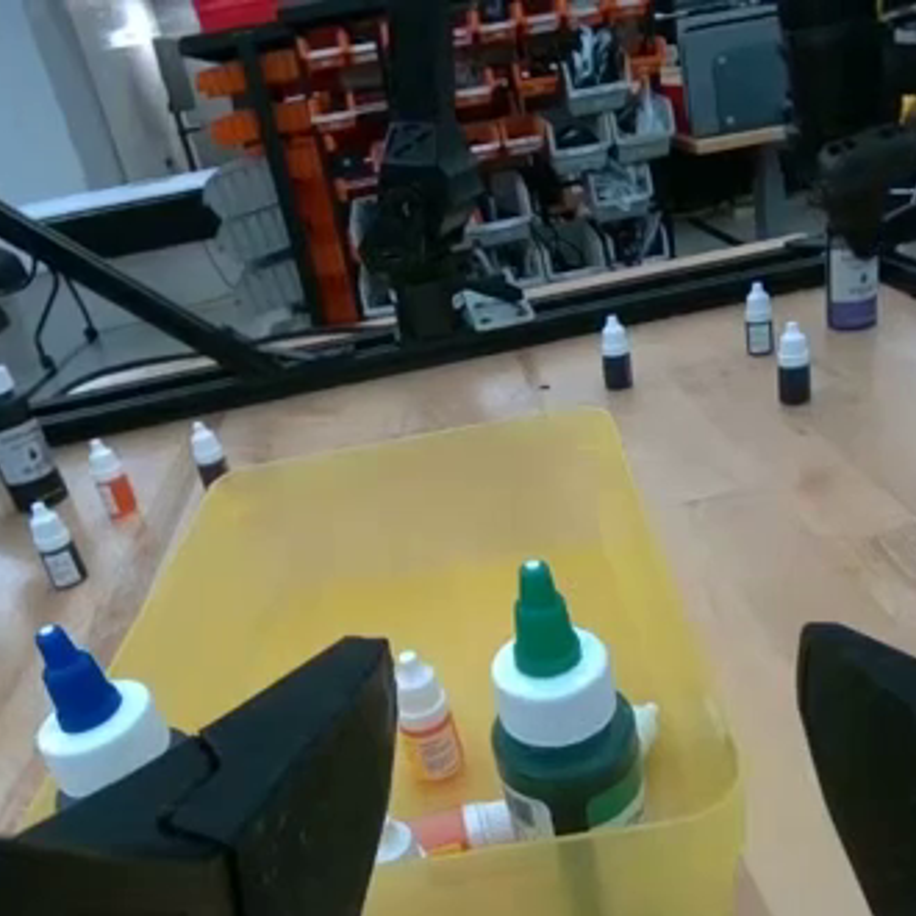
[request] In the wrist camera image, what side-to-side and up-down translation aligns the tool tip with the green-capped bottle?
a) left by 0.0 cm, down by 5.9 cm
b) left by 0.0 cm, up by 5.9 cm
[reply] a)
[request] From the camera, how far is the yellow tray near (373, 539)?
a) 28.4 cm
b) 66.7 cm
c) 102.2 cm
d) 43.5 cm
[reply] d)
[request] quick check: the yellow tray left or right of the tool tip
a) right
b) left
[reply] b)
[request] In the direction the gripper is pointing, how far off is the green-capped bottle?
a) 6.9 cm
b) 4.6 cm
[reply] a)
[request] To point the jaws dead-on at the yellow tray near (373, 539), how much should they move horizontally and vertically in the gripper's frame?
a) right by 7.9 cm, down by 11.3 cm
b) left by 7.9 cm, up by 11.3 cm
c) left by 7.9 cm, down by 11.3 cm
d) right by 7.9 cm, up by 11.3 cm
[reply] c)
